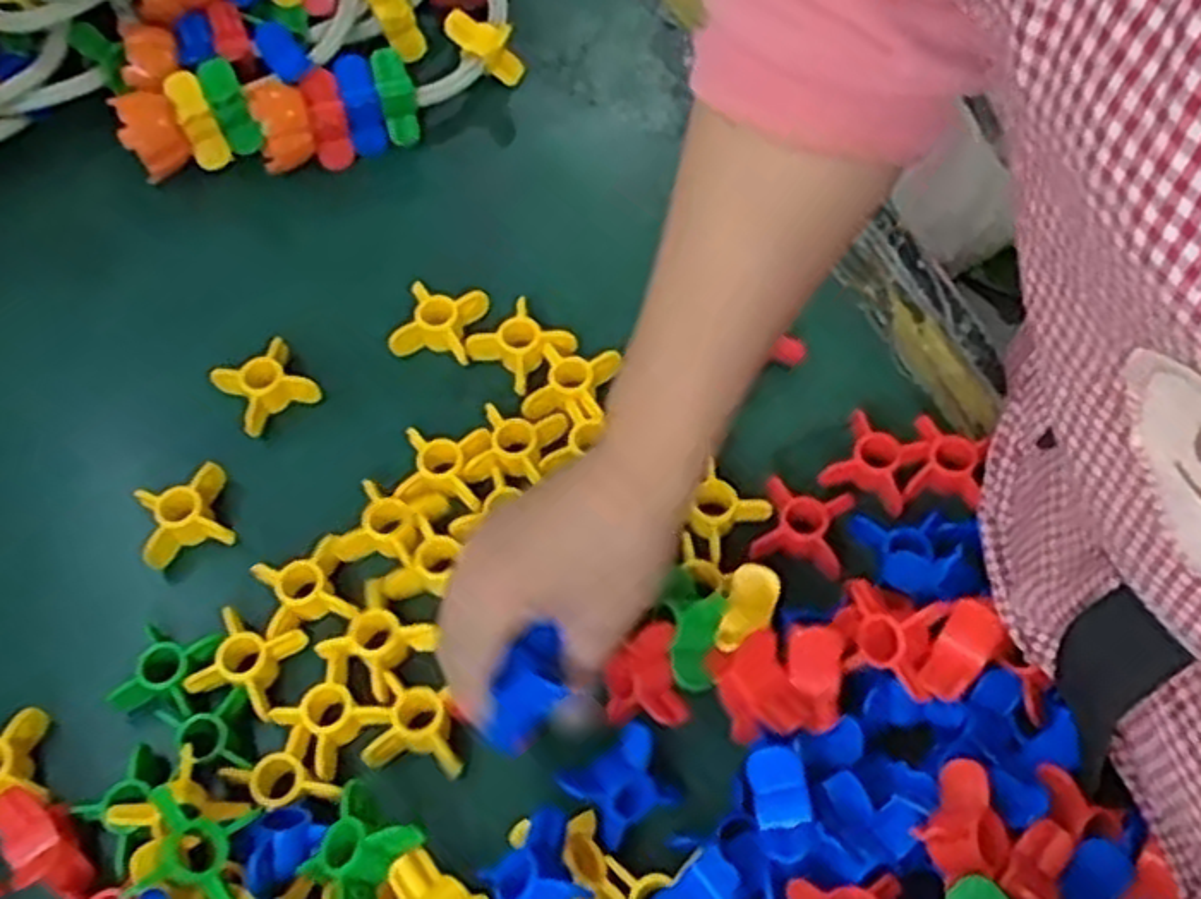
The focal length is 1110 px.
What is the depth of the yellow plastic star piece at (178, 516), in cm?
52.8
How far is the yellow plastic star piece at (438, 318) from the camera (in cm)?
58.0
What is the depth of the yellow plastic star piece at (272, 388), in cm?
56.2
